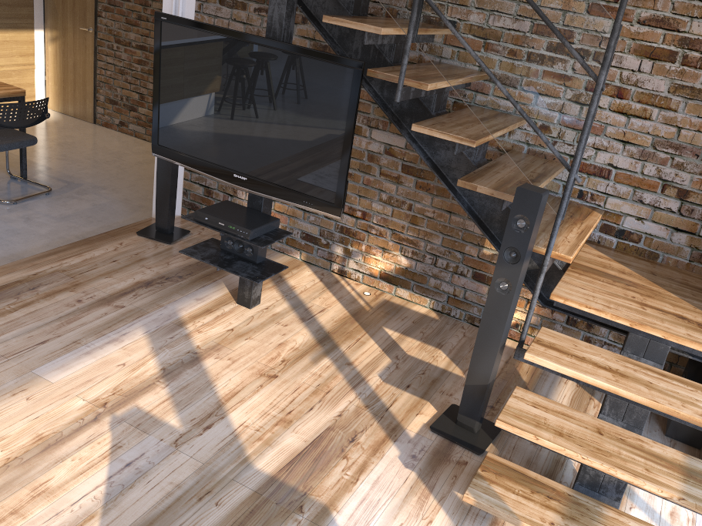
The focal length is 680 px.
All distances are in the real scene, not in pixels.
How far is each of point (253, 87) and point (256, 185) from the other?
0.49 m

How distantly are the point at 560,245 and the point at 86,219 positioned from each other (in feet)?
12.1

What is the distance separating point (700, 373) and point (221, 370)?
242 cm

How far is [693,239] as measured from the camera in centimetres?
347

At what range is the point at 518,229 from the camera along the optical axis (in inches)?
109

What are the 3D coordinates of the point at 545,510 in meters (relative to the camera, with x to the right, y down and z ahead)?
(0.72, 0.92, 2.52)

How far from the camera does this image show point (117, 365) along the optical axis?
324 cm

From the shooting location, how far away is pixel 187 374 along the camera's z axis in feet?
10.7

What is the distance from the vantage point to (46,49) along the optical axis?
301 inches

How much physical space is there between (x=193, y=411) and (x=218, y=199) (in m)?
2.16

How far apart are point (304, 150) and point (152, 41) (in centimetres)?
440

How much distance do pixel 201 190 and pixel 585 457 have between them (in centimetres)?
330

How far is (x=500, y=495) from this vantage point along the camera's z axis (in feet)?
8.38

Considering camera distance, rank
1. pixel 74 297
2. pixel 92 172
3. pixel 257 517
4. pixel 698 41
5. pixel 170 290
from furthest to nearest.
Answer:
pixel 92 172 → pixel 170 290 → pixel 74 297 → pixel 698 41 → pixel 257 517

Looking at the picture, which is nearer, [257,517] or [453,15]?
[257,517]

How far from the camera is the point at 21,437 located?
270cm

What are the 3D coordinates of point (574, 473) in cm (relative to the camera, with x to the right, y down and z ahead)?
(100, 94, 304)

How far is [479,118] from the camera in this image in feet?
9.28

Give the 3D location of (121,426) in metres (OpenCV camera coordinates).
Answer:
(-0.95, 0.68, 2.85)

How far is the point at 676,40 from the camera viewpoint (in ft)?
10.7

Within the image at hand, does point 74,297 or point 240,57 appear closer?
point 240,57

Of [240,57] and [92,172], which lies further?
[92,172]

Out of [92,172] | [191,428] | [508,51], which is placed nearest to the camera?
[508,51]
